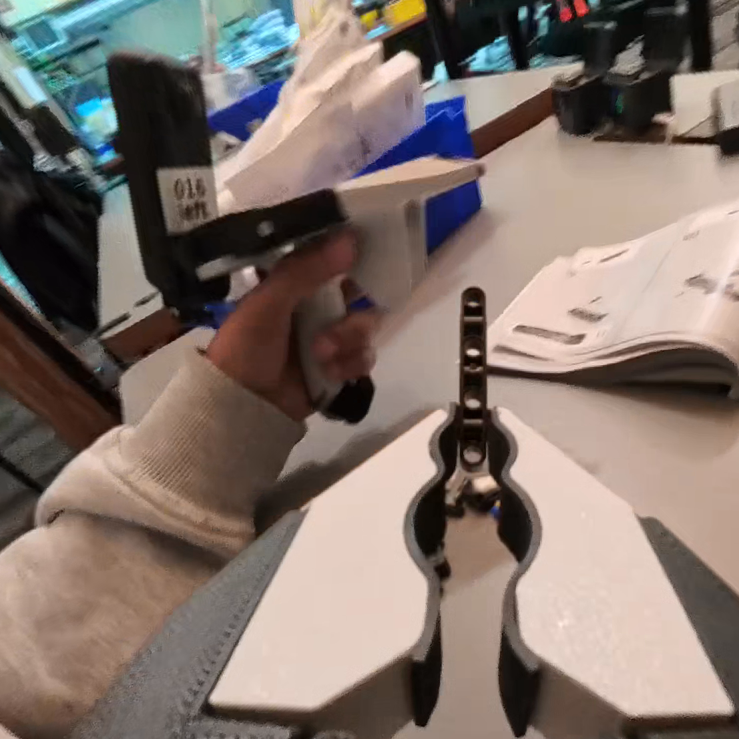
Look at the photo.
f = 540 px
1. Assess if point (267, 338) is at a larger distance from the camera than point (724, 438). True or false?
True.
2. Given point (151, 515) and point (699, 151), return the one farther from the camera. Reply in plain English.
Point (699, 151) is more distant.
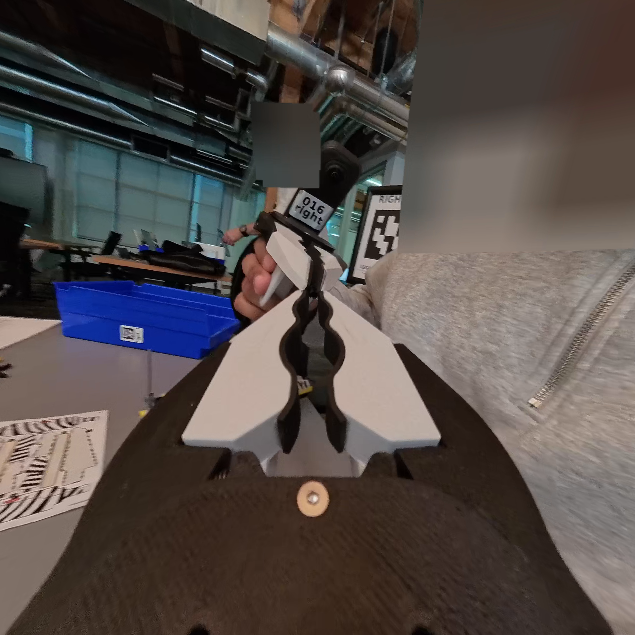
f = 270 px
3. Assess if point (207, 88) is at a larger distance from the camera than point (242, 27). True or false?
True.
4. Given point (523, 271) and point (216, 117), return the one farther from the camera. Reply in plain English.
Point (216, 117) is more distant.
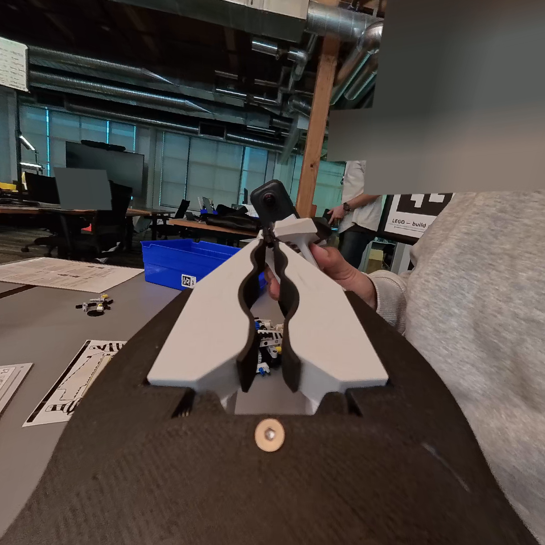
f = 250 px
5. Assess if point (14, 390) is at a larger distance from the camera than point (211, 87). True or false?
False.
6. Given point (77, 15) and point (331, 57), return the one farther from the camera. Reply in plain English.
Point (77, 15) is more distant.
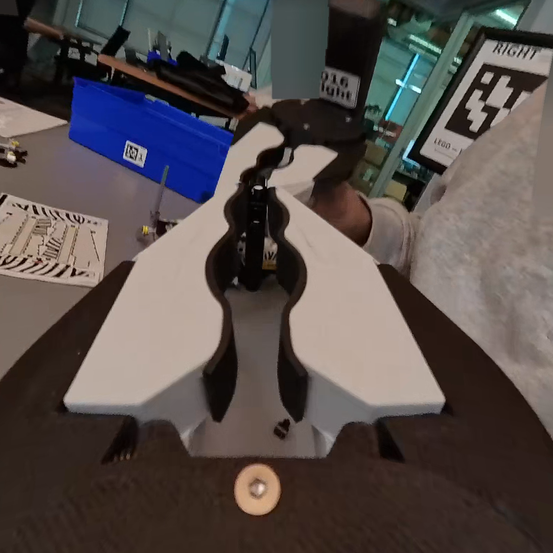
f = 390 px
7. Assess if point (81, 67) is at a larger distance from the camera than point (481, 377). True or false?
True.
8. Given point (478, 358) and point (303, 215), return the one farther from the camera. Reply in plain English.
Point (303, 215) is more distant.
